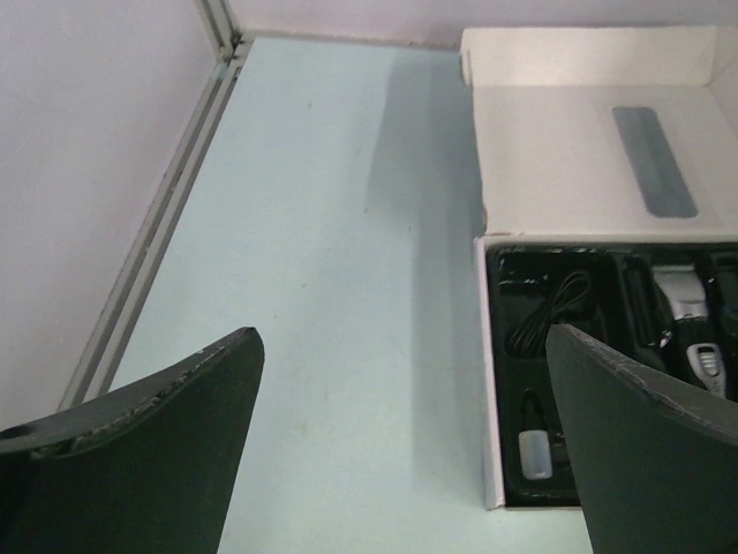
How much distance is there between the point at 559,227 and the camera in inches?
15.93

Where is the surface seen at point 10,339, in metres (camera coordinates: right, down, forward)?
(-0.285, 0.050, 0.418)

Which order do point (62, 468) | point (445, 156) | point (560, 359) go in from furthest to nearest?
point (445, 156)
point (560, 359)
point (62, 468)

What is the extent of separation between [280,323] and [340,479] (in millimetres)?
143

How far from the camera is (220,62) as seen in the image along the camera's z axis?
2.172ft

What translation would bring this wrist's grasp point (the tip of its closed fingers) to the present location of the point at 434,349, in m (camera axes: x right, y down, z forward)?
(0.047, 0.043, 0.278)

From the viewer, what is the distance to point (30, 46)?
1.318 ft

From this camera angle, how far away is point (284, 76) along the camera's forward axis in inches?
23.73

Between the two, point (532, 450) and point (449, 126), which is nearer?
point (532, 450)

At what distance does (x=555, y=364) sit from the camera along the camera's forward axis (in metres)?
0.14

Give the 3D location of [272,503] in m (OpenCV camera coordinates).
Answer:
(-0.072, 0.171, 0.380)

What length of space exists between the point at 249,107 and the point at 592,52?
1.251 feet

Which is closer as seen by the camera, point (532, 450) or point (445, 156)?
point (532, 450)

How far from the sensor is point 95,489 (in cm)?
7.5

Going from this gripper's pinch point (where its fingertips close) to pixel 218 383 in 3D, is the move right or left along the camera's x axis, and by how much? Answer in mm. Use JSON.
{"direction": "left", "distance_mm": 46}

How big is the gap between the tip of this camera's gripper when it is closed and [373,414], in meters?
0.27

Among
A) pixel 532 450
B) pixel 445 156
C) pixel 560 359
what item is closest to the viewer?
pixel 560 359

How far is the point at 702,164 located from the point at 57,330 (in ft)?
1.99

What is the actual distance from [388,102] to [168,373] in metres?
0.52

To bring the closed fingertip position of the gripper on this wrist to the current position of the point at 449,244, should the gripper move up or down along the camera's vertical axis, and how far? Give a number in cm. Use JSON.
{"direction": "up", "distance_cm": 5.1}

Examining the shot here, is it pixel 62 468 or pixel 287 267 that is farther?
pixel 287 267

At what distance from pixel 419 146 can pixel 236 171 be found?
196 mm

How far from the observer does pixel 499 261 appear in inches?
16.15

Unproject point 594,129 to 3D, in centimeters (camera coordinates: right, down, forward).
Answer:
(22.3, -14.5, 47.2)

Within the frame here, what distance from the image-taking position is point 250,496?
0.38 metres

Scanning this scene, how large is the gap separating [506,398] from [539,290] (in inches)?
4.57

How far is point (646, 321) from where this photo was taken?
37.2 cm
